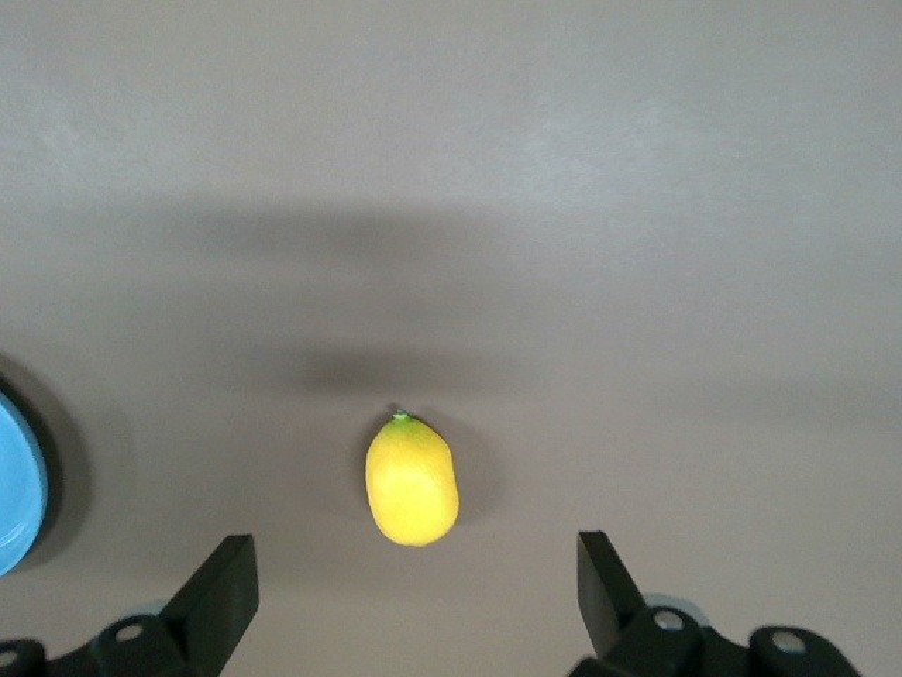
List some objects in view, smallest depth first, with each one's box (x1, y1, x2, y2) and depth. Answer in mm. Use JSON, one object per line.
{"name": "yellow lemon", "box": [366, 410, 459, 546], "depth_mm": 337}
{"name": "blue plate", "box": [0, 394, 48, 575], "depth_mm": 393}

